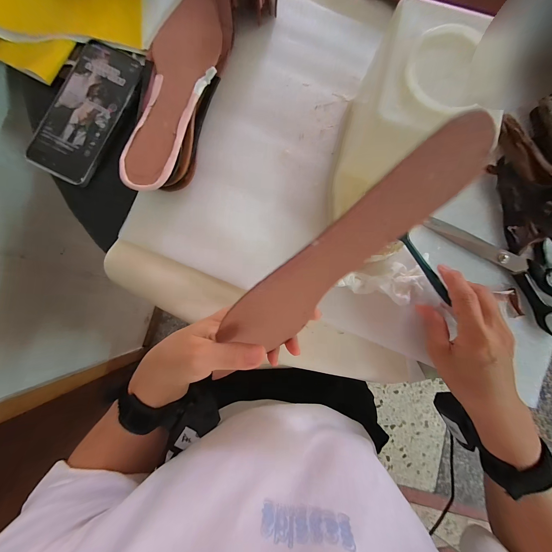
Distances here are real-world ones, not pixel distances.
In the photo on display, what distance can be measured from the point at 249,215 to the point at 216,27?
22.2cm

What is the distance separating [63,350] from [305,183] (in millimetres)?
643

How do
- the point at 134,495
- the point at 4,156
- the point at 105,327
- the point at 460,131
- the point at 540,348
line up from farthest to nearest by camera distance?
the point at 105,327
the point at 4,156
the point at 540,348
the point at 134,495
the point at 460,131

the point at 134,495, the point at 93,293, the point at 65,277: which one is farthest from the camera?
the point at 93,293

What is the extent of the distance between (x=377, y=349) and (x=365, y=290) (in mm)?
75

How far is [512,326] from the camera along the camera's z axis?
0.907 ft

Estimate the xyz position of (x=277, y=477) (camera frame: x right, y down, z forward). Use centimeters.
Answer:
(0.1, 15.5, 18.0)

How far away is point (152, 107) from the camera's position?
0.257 metres

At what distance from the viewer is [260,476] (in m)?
0.177

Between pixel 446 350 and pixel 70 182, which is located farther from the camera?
pixel 70 182

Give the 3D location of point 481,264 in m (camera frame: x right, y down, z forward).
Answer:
(0.241, -0.014, 0.275)

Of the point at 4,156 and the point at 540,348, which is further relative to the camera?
the point at 4,156

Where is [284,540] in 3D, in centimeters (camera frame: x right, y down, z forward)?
(0.5, 16.6, 14.7)

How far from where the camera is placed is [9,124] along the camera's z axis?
1.125ft

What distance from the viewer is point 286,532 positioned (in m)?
0.151

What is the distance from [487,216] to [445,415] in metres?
0.247

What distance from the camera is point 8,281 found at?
0.395 meters

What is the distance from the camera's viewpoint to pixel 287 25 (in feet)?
0.981

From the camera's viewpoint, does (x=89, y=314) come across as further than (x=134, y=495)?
Yes

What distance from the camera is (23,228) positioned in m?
0.394

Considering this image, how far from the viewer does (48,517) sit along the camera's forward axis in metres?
0.177

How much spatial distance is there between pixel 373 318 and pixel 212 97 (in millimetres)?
323

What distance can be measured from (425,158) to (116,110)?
1.106 feet
